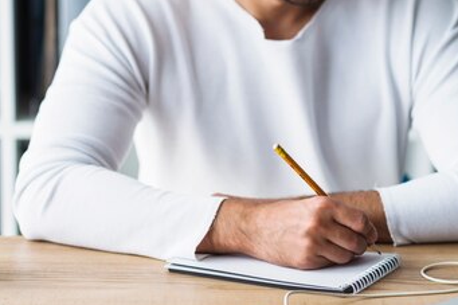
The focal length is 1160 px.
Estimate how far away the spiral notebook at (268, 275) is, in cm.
136.9
